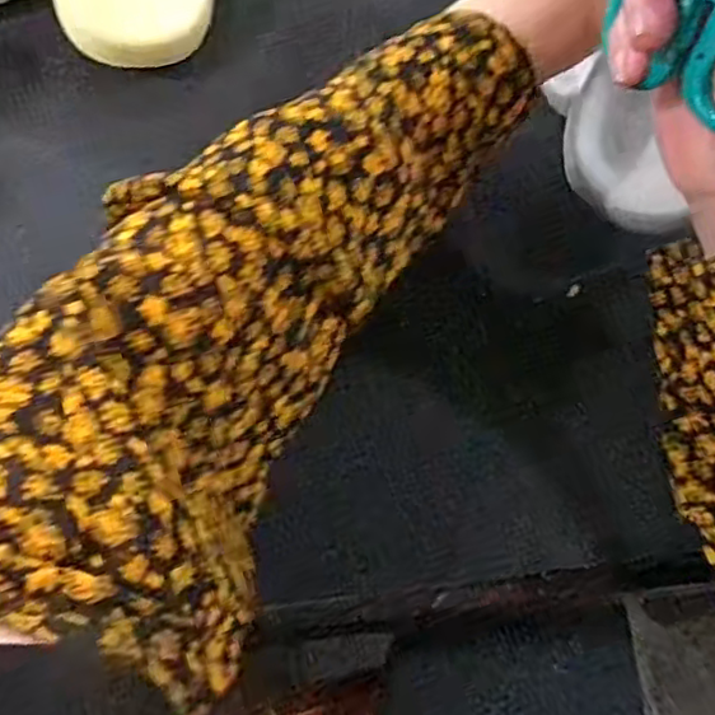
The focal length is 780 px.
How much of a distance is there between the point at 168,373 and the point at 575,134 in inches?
8.74

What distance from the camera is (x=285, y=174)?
240mm

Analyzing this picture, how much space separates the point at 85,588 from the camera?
6.73 inches

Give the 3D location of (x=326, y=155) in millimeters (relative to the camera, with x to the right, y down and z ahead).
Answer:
(-10, -67, 245)

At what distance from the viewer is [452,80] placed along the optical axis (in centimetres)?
26.5

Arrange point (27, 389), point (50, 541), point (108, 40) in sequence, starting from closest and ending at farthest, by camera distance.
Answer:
point (50, 541), point (27, 389), point (108, 40)

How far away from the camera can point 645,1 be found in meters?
0.234

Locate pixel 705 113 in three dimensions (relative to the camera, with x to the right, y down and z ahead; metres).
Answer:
(0.112, -0.079, 0.237)

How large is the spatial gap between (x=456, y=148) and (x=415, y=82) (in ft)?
0.099

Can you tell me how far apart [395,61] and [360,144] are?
41 millimetres

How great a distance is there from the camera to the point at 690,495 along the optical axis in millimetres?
296

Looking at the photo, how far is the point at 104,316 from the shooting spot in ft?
0.697

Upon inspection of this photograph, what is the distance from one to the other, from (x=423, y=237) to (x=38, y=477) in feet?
0.528

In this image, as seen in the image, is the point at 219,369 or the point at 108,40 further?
the point at 108,40

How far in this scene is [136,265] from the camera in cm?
21.8

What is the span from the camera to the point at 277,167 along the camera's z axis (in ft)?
0.789

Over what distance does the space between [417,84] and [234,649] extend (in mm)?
192

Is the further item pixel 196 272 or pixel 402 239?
pixel 402 239

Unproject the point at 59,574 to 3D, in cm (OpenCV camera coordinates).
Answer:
(-6.1, 4.2, 17.0)

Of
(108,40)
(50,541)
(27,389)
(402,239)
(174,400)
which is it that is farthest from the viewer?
(108,40)

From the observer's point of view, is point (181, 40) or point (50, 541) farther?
point (181, 40)

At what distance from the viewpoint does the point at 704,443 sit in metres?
0.297

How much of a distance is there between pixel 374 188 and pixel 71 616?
5.99 inches
